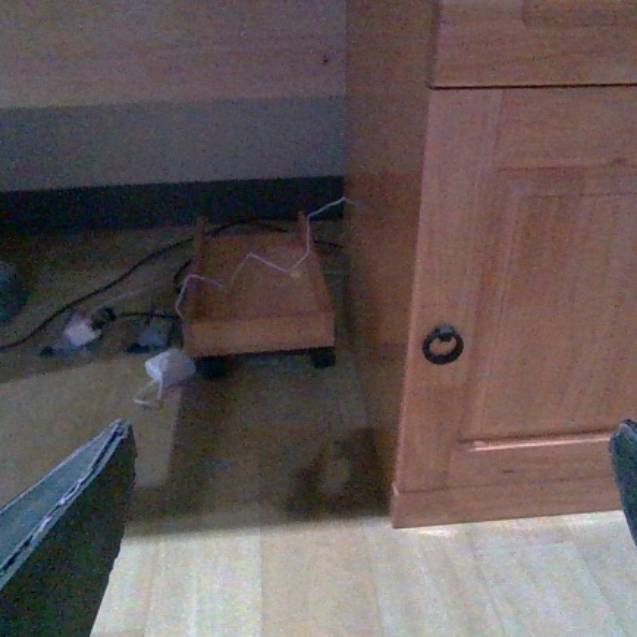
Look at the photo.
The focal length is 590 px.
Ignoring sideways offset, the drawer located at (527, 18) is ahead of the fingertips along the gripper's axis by 41.3 centimeters.
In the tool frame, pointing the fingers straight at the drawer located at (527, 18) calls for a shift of 14.6 centimeters right and 4.3 centimeters up.
